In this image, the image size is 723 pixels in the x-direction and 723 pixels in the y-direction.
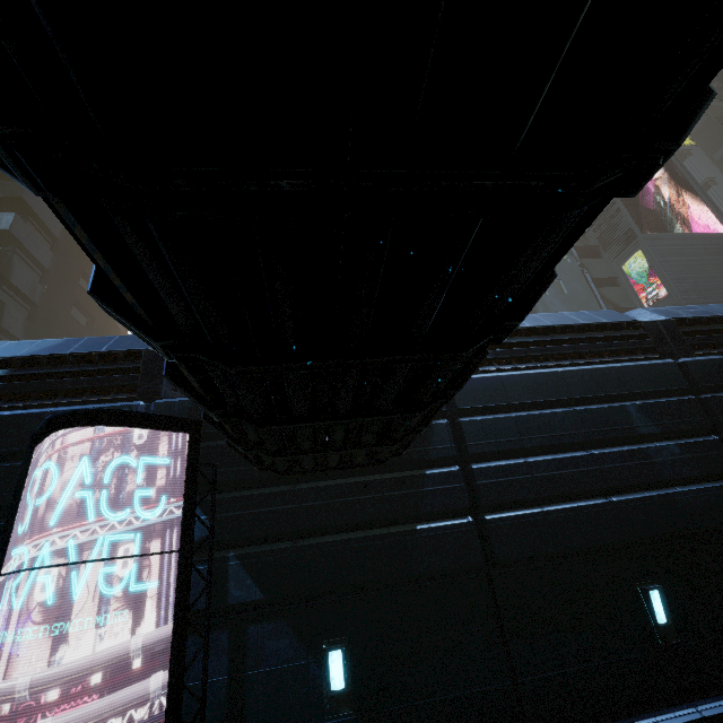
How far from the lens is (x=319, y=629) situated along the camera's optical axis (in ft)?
19.0

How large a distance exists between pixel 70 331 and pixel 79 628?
29803 millimetres

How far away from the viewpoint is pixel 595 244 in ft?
103

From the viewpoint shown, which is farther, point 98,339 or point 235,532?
point 98,339

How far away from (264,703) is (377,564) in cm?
247

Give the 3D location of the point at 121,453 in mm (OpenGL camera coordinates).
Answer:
(-4314, -1654, -6496)

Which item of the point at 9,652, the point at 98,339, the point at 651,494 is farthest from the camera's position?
the point at 98,339

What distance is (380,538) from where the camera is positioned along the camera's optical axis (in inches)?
248

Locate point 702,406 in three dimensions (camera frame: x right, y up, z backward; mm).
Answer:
(7898, -1035, -8383)

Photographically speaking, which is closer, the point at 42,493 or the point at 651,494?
the point at 42,493

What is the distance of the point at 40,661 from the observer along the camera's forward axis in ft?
17.3

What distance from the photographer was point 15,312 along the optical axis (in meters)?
22.7

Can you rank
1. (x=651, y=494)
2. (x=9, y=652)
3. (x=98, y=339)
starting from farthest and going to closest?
(x=98, y=339) → (x=651, y=494) → (x=9, y=652)

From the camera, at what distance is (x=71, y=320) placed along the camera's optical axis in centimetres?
2820

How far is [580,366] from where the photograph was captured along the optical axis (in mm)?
8898

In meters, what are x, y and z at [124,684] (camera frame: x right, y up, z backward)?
(-3.45, -4.70, -5.27)

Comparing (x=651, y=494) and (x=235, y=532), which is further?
(x=651, y=494)

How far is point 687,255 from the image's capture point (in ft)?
90.2

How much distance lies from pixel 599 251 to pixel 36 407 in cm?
3825

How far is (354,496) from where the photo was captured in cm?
657

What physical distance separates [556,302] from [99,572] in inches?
1111

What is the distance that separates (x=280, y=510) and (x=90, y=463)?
3439 millimetres

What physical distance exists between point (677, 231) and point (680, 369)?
36.0m
